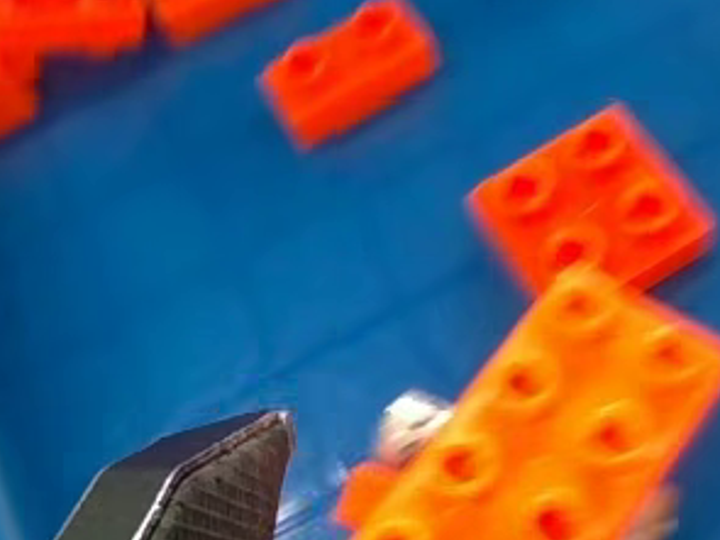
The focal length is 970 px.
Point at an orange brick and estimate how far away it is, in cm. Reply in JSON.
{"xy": [538, 482], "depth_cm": 14.5}
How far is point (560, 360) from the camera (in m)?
0.15
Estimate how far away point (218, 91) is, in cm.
21.2
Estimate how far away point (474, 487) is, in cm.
14.3
